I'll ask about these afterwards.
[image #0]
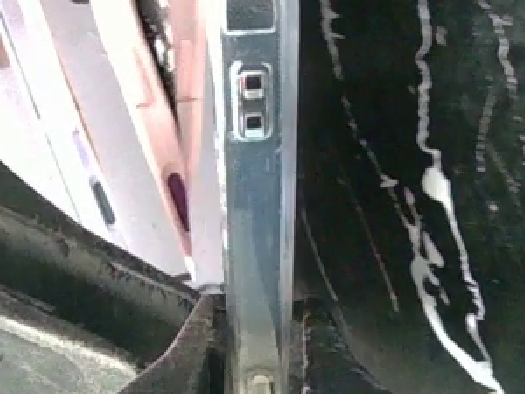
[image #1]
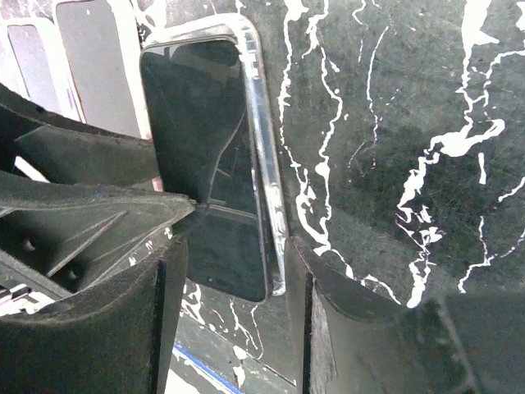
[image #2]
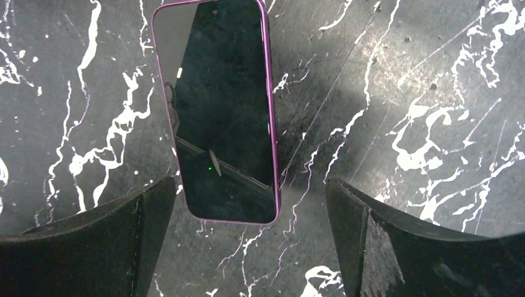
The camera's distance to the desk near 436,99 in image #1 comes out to 12.5 cm.
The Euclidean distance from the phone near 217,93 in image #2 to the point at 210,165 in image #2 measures 5.0 cm.
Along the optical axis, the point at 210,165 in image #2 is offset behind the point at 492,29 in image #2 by 5.1 cm.
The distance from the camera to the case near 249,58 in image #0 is 11.2 cm.
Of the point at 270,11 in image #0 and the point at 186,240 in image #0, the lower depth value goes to the point at 270,11 in image #0.
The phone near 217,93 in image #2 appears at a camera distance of 16.5 cm.
